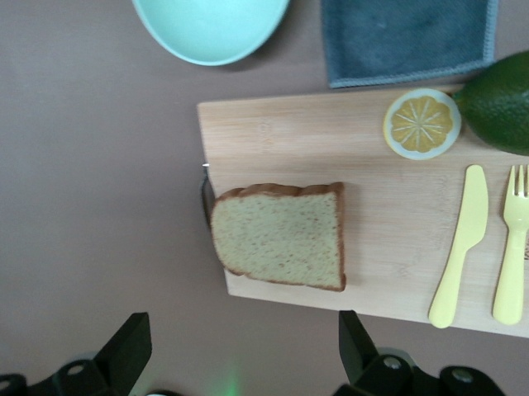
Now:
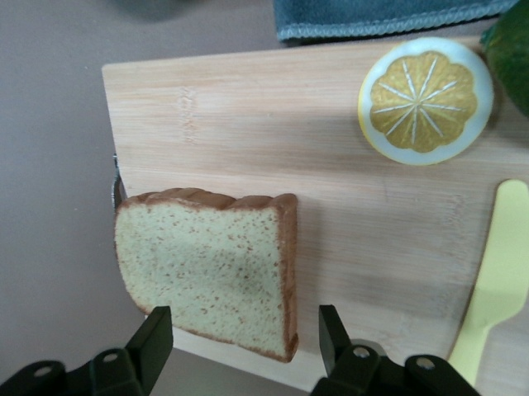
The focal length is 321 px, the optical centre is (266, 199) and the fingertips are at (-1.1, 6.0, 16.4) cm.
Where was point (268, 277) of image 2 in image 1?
[329, 236]
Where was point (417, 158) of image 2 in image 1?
[420, 156]
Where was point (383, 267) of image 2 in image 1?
[400, 223]
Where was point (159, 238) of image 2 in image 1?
[248, 219]
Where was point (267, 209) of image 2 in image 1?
[328, 193]
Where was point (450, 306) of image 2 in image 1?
[443, 241]
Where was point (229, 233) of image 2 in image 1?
[301, 210]
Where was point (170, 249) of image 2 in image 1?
[257, 226]
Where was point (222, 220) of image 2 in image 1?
[297, 203]
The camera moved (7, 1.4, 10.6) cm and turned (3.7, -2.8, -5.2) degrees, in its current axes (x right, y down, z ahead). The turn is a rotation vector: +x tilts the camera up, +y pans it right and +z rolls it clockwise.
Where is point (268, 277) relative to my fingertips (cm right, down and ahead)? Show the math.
Same point in image 1: (329, 236)
Lens distortion: small
Without the rotation = (329, 236) rotated by (-3.7, 2.8, 5.2) degrees = (342, 264)
Parallax in x = 342 - 268 = 74 px
Pixels from centre = 342 - 266 = 76 px
Depth = (focal length * move right - pixels from centre * move ahead) / parallax = (321 * 7 - 76 * 10.6) / 74 = (2247 - 805.6) / 74 = 1441.4 / 74 = 19.5 cm
Right of the camera = (x - centre x) * depth / focal length = (268 - 266) * 19.5 / 321 = 0.1 cm
Down from the camera = (y - centre y) * depth / focal length = (277 - 199) * 19.5 / 321 = 4.7 cm
From the fingertips = (right, down, depth) - fingertips = (0.1, 4.7, 19.5) - (-1.1, 6.0, 16.4) = (1.2, -1.3, 3.1) cm
Between the fingers? no
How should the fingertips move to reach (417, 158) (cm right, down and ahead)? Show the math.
Same point in image 1: (420, 156)
Lens distortion: small
Without the rotation = (420, 156) rotated by (-3.7, 2.8, 5.2) degrees = (441, 191)
Parallax in y = 191 - 158 = 33 px
Pixels from centre = 191 - 199 = -8 px
Depth = (focal length * move down - pixels from centre * move ahead) / parallax = (321 * 1.4 - (-8) * 10.6) / 33 = (449.4 - (-84.8)) / 33 = 534.2 / 33 = 16.2 cm
Right of the camera = (x - centre x) * depth / focal length = (417 - 266) * 16.2 / 321 = 7.6 cm
Down from the camera = (y - centre y) * depth / focal length = (158 - 199) * 16.2 / 321 = -2.1 cm
From the fingertips = (right, down, depth) - fingertips = (7.6, -2.1, 16.2) - (-1.1, 6.0, 16.4) = (8.7, -8.1, -0.2) cm
Between the fingers? no
